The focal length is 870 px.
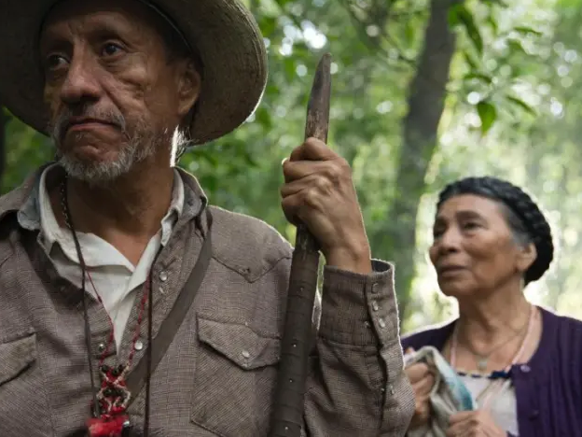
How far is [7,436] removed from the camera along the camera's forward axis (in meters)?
2.14

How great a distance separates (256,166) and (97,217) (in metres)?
3.55

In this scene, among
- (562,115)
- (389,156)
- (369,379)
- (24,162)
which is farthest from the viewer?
(562,115)

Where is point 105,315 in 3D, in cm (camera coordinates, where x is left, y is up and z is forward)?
(50, -26, 234)

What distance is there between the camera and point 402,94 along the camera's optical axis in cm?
1317

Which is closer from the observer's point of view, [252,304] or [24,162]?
[252,304]

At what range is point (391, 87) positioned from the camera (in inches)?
536

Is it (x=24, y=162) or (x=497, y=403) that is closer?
(x=497, y=403)

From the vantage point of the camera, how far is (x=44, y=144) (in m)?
6.80

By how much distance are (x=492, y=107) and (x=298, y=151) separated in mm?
1703

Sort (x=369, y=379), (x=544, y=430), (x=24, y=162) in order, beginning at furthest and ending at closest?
(x=24, y=162), (x=544, y=430), (x=369, y=379)

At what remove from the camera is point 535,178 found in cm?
4253

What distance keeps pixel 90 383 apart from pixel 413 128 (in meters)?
7.24

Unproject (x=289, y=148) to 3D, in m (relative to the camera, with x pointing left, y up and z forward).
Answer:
(0.03, 1.19, 14.86)

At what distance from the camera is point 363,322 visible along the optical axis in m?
2.39

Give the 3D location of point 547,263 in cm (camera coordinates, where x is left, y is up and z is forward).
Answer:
(-120, -21, 416)

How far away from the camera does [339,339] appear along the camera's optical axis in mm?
2412

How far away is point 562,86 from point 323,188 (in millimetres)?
21997

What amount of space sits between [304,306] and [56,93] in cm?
97

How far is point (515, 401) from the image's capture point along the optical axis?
3.62m

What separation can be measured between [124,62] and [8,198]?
0.52 meters

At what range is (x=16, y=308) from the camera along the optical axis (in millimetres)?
2328

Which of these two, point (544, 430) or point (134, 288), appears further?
point (544, 430)
